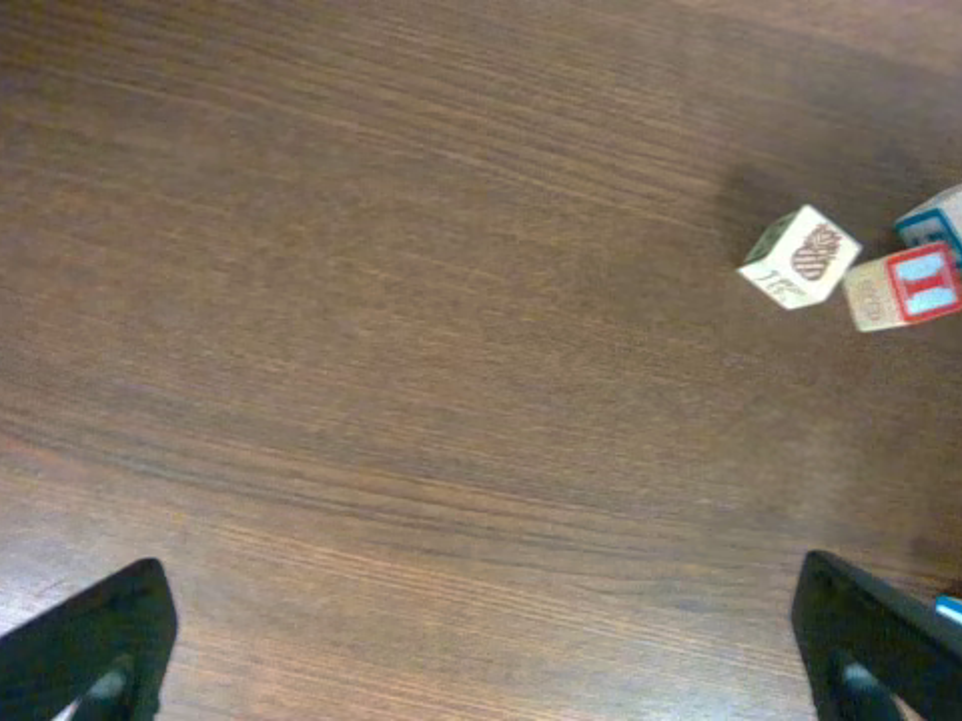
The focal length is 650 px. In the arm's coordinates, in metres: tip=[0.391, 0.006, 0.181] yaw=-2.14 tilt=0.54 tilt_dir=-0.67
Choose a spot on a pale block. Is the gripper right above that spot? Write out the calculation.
Pale block: pixel (804, 251)
Going straight down, the gripper lands at: (459, 475)
Error right in the image ~ 0.143 m
Error up in the image ~ 0.095 m
Image right, in the arm's axes = (cos(yaw), sin(yaw)) = (cos(-2.14), sin(-2.14)) = (-0.539, -0.842)
Image up, in the arm's axes = (-sin(yaw), cos(yaw)) = (0.842, -0.539)
Move = error right * image right + error up * image up = 0.143 * (-0.539, -0.842) + 0.095 * (0.842, -0.539) = (0.003, -0.172) m
Target = tip + move = (0.391, 0.006) + (0.003, -0.172) = (0.394, -0.166) m
Distance to move = sqrt(0.003**2 + (-0.172)**2) = 0.172 m
Lined up (within 0.02 m)? 0.172 >= 0.02, so no
